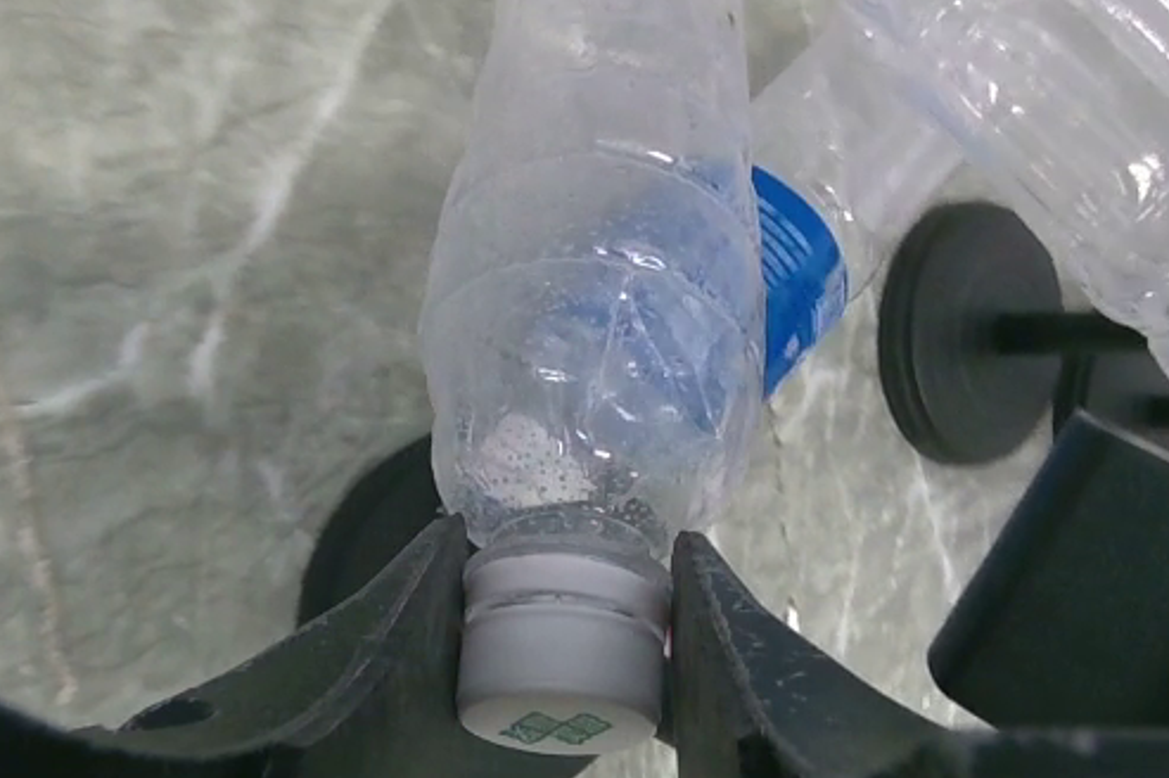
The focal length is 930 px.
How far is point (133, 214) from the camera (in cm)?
21.0
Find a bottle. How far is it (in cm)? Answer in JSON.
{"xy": [593, 314], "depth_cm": 15.3}
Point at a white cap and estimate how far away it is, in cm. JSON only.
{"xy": [560, 662], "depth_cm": 12.3}
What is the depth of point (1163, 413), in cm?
45.0
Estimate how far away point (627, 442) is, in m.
0.15
